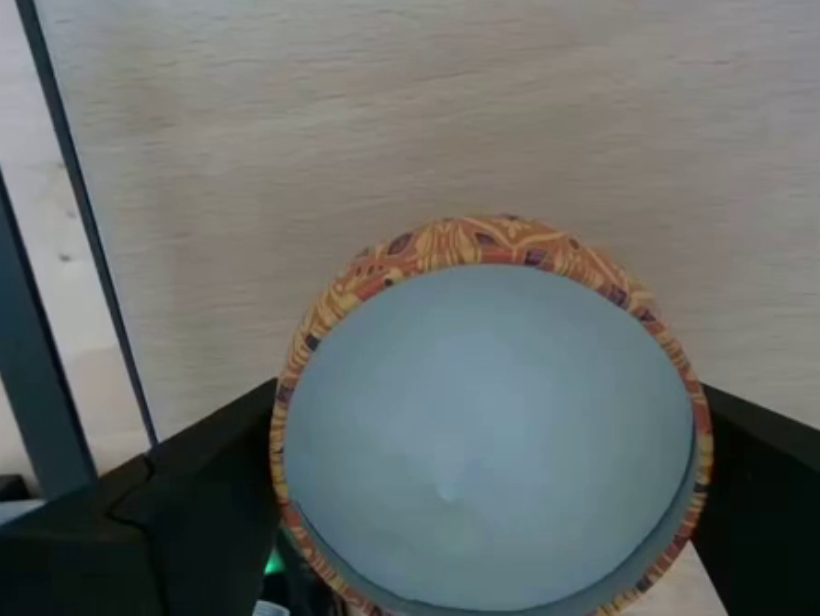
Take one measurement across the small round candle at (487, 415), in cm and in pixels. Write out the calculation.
True size ≈ 5.9 cm
Endpoints: (273, 415), (708, 415)
Size in the image = 708 − 273 = 435 px
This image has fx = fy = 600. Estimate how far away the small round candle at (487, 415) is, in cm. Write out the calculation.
Depth = focal length × true size / size in the image = 600 × 5.9 / 435 = 8.1 cm
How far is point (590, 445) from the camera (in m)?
0.084
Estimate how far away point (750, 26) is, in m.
0.231
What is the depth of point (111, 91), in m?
0.116
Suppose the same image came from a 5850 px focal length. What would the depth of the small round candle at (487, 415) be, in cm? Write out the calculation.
Depth = focal length × true size / size in the image = 5850 × 5.9 / 435 = 79.3 cm
